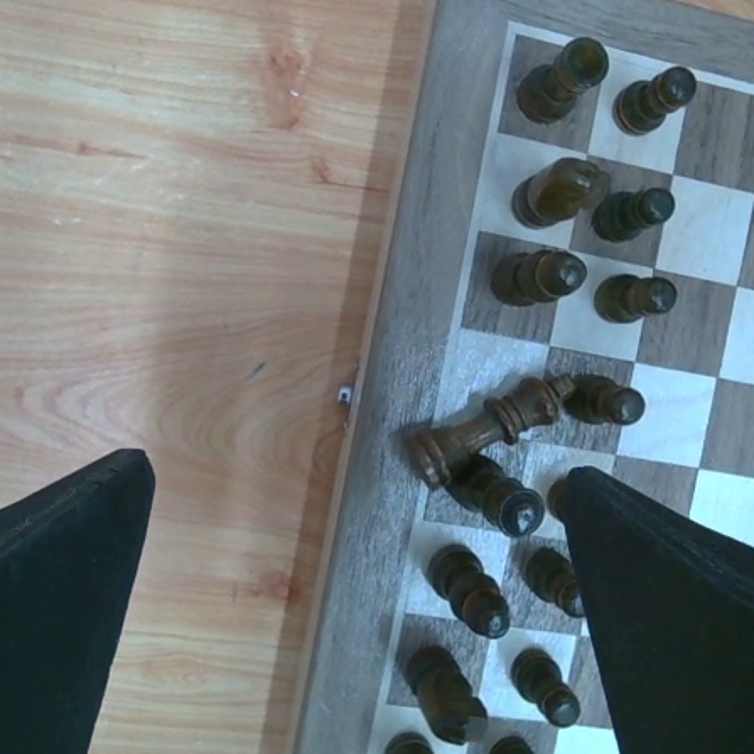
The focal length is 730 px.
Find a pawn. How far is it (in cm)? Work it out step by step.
Location: (653, 98)
Endpoints: (616, 120), (696, 80)
Apparent size = √((696 − 616)² + (120 − 80)²) = 89 px
True size ≈ 2.6 cm
Distance from the camera = focal length × true size ÷ apparent size = 730 × 2.6 ÷ 89 = 21.3 cm
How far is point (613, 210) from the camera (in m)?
0.219
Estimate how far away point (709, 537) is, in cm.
10.0
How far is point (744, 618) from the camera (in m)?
0.077
